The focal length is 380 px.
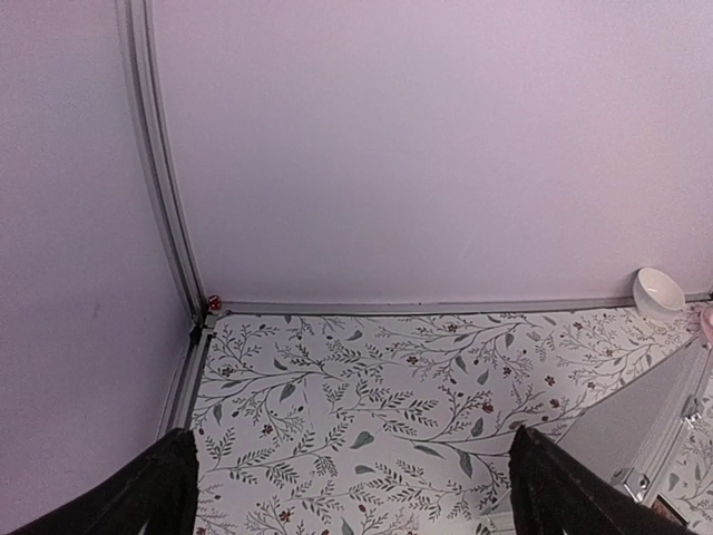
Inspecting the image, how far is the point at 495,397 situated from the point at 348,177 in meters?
0.36

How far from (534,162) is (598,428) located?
35.6 centimetres

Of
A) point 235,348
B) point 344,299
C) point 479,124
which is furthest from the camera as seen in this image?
point 344,299

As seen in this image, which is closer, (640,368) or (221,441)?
(221,441)

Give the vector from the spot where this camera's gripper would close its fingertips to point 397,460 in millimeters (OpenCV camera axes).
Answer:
(52, 183, 313)

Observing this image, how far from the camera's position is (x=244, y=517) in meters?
0.34

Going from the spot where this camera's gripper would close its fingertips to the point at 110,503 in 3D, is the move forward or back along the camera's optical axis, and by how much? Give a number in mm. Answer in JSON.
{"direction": "back", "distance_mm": 39}

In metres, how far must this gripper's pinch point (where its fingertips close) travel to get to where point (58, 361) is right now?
0.32

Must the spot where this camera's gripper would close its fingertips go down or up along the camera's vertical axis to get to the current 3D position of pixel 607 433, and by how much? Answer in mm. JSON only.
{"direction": "down", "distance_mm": 83}

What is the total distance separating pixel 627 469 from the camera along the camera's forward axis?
0.17 m

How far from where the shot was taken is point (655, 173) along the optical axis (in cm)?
47.4

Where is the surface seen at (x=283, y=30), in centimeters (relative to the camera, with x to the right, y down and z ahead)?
(-7.6, -25.5, 36.0)

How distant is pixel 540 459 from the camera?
0.07 m

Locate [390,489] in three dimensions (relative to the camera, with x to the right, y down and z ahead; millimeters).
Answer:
(43, 258, 378)

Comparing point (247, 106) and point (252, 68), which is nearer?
point (252, 68)

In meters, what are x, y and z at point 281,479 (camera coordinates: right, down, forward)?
(-0.082, 0.248, 0.381)

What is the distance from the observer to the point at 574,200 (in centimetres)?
50.7

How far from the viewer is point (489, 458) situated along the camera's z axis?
40.5 centimetres

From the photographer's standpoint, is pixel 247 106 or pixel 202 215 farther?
pixel 202 215

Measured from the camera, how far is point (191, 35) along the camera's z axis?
1.156ft

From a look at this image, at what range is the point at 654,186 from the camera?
0.49 metres

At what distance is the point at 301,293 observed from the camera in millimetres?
606

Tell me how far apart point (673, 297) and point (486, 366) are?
0.45 meters

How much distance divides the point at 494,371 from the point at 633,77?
1.539ft

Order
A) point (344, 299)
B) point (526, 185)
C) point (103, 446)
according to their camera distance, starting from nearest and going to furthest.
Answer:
point (103, 446)
point (526, 185)
point (344, 299)

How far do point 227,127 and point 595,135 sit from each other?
49.7cm

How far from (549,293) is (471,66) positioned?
43.6 centimetres
